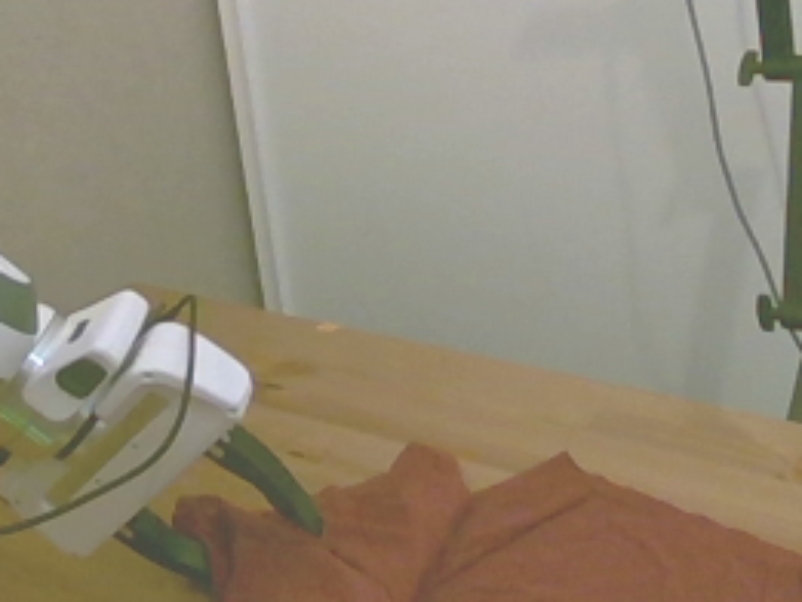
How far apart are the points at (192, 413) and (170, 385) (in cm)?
2.4
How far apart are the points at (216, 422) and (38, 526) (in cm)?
16.9
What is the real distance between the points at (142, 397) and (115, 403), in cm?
1.7
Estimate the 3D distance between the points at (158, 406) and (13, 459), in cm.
13.3
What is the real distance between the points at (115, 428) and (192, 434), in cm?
5.2
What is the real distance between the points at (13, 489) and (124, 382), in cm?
14.2
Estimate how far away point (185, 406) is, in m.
0.74
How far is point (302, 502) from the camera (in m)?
0.79
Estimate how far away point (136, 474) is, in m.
0.78
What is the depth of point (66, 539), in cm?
81.7
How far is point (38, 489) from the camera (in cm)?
80.0
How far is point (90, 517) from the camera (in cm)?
80.3
